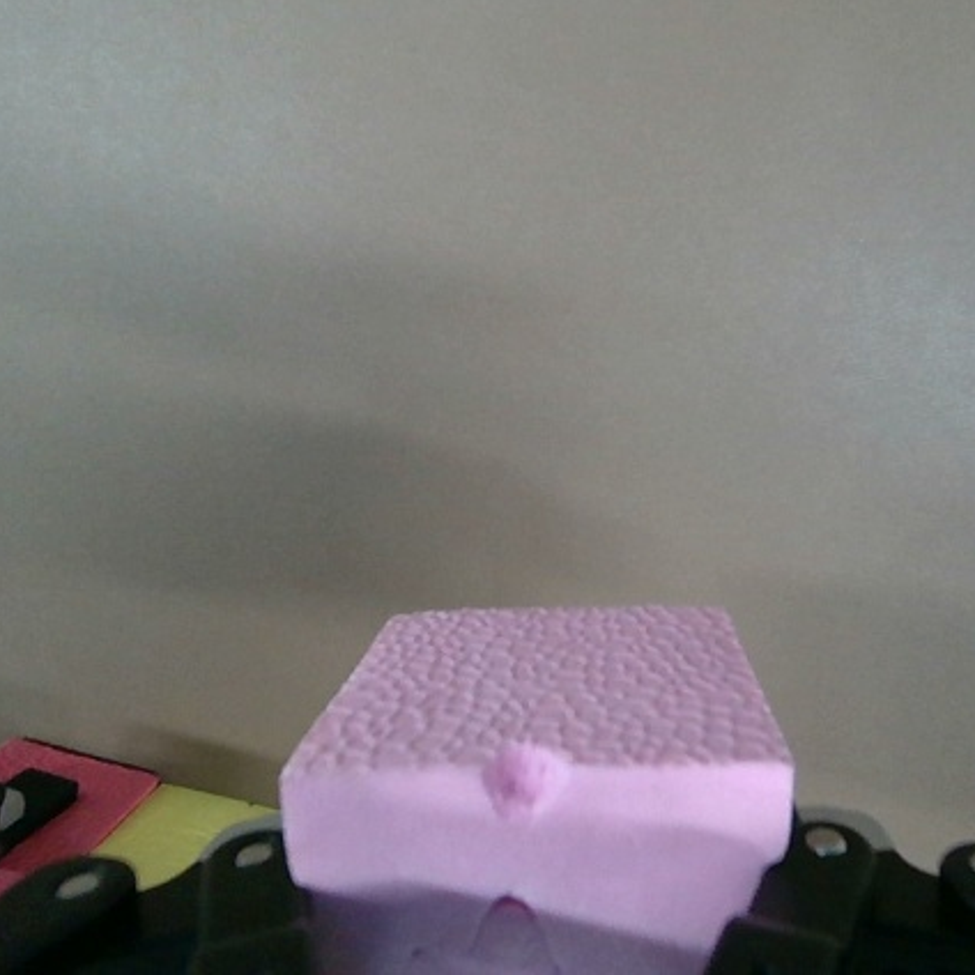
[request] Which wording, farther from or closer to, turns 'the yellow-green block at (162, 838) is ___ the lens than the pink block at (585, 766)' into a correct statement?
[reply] Farther from
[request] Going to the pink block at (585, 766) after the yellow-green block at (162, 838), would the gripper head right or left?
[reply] Right
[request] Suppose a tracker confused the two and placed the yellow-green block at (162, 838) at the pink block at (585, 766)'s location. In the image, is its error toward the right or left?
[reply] Right
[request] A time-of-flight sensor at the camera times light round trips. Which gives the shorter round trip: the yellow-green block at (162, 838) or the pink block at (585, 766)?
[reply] The pink block
